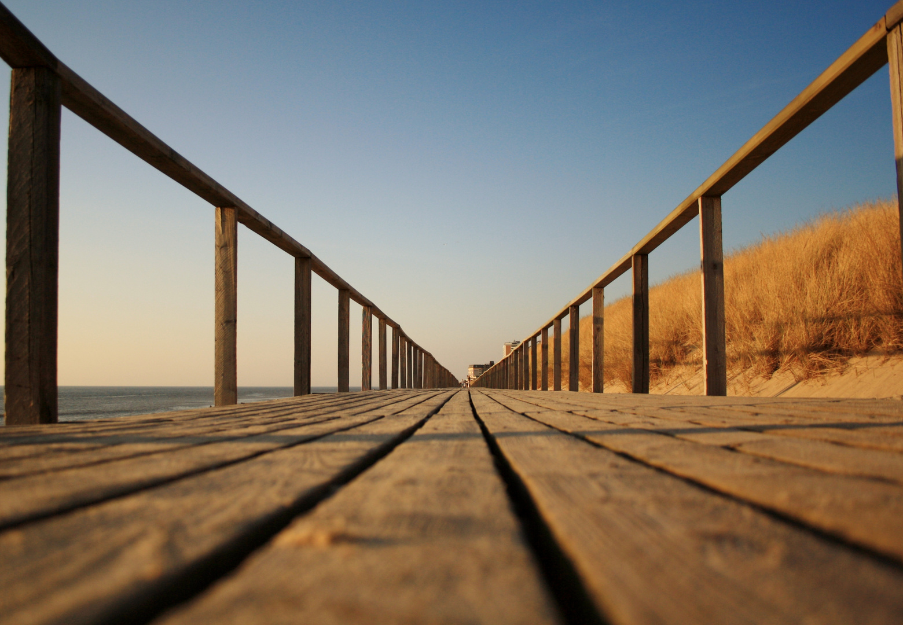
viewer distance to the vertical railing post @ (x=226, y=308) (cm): 284.7
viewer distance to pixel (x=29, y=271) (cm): 183.4
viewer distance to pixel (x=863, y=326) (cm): 391.3
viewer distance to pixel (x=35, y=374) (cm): 183.9
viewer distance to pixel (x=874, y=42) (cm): 196.3
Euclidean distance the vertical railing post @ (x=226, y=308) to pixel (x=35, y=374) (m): 1.053
